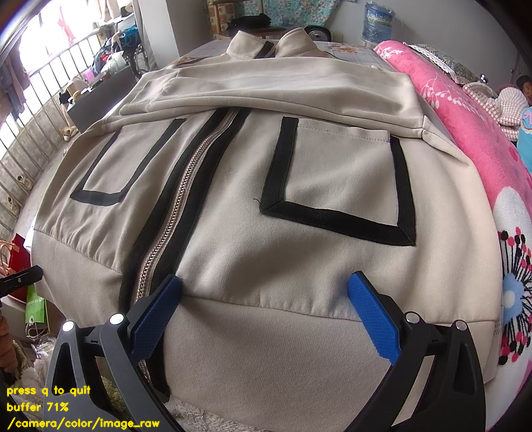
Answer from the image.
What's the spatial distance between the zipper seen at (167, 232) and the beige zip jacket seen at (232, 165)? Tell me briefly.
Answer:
About 7.2 centimetres, straight-line.
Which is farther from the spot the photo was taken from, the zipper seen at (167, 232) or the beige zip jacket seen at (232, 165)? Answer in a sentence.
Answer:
The farther one is the beige zip jacket.
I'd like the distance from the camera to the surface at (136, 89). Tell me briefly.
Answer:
26.6 centimetres.
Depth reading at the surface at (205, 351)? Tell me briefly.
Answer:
Roughly 9.9 centimetres.
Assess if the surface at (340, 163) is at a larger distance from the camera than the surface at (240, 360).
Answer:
yes
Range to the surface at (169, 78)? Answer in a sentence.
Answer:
It's about 25.1 centimetres away.
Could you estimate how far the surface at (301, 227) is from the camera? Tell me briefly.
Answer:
12.2 centimetres.
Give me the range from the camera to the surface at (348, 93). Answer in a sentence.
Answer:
I'd say 17.9 centimetres.
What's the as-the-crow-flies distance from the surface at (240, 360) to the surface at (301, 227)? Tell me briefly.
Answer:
Straight line: 8.7 centimetres.
